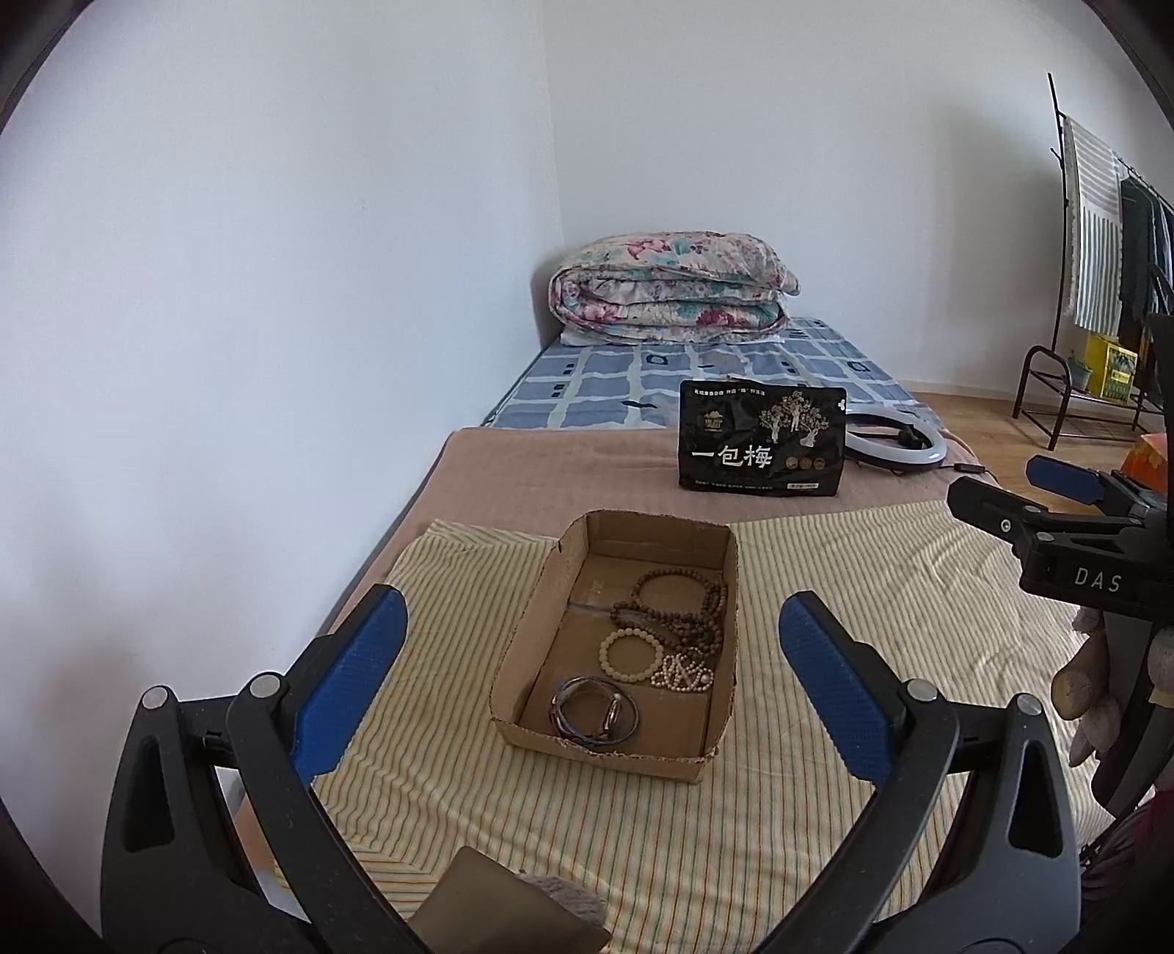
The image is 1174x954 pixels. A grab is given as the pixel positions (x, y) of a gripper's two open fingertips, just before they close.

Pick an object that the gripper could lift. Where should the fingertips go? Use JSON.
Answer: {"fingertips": [[579, 653], [622, 662]]}

